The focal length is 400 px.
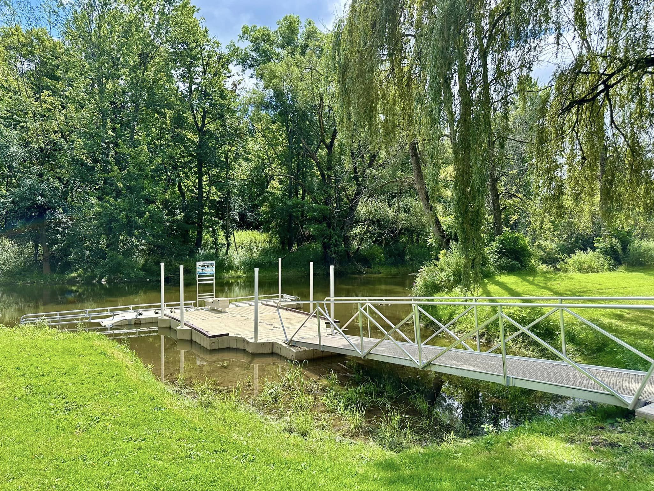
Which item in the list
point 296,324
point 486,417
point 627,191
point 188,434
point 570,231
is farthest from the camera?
point 570,231

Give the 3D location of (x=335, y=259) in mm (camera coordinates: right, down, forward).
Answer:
(616, 974, 28156)

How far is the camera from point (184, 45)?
28.5 m

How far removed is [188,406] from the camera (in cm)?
622

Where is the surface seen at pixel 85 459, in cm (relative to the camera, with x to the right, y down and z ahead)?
(-245, 217, 407)

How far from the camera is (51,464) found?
154 inches

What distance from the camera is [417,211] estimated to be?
22.4m

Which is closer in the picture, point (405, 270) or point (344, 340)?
point (344, 340)

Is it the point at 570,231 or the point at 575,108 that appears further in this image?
the point at 570,231

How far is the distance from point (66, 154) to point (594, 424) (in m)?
28.0

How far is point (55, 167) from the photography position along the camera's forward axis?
25359 mm

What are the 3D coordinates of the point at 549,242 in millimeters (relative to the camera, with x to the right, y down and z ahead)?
(10473, -128, 18875)

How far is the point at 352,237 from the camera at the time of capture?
94.4ft

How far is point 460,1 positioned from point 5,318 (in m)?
17.0

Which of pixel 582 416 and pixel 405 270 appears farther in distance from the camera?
pixel 405 270

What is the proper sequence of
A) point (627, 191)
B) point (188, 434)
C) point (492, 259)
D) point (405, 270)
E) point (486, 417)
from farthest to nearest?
point (405, 270), point (492, 259), point (627, 191), point (486, 417), point (188, 434)

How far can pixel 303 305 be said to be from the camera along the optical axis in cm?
1720

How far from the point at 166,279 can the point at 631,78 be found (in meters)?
23.9

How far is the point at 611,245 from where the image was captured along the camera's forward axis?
59.8 ft

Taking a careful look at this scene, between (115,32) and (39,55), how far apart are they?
5.40 metres

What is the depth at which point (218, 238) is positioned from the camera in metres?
30.7

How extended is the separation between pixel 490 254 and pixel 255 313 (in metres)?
9.83

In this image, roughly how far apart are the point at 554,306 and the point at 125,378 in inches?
268
